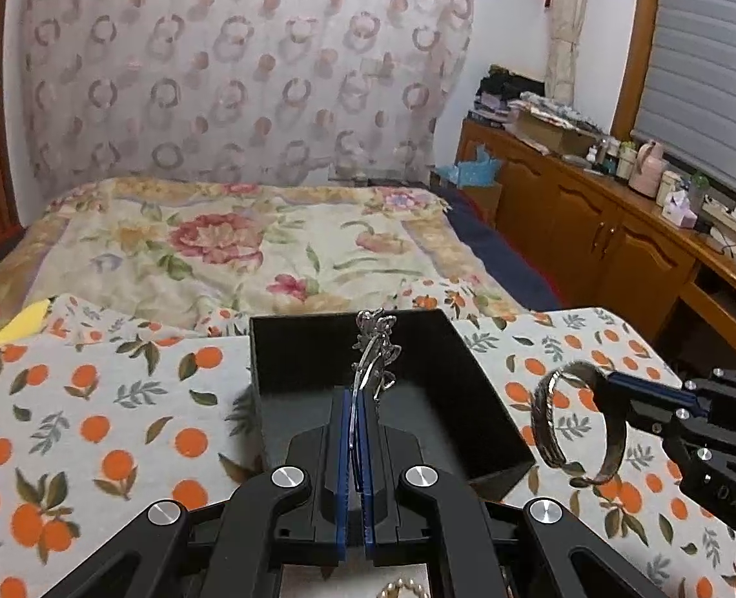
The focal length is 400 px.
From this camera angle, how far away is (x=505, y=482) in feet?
0.582

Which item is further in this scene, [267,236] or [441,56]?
[441,56]

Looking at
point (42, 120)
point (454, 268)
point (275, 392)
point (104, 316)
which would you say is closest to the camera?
point (275, 392)

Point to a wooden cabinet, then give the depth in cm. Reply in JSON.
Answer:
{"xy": [613, 228], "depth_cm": 129.4}

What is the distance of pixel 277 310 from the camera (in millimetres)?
758

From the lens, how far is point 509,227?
1.853 meters

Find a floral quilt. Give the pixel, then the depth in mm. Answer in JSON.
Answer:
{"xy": [238, 248], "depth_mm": 952}

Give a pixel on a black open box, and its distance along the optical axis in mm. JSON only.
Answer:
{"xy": [438, 377], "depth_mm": 265}

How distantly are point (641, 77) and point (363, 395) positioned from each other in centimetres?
217.2

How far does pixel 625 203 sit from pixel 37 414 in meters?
1.633

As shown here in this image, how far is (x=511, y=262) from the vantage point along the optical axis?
3.651ft

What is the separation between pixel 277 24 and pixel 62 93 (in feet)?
3.604

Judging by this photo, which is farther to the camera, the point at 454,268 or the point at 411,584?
the point at 454,268

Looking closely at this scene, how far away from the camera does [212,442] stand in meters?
0.216

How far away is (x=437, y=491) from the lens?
73 mm

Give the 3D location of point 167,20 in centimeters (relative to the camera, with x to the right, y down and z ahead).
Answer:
(-90.1, -127.5, 131.3)

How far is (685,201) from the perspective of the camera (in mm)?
1080

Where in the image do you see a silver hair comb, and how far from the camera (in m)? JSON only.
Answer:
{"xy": [377, 341], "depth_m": 0.163}

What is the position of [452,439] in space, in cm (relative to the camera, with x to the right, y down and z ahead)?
(5.5, 9.0, 24.2)

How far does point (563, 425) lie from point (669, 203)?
4.500 ft

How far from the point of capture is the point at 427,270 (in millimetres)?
996
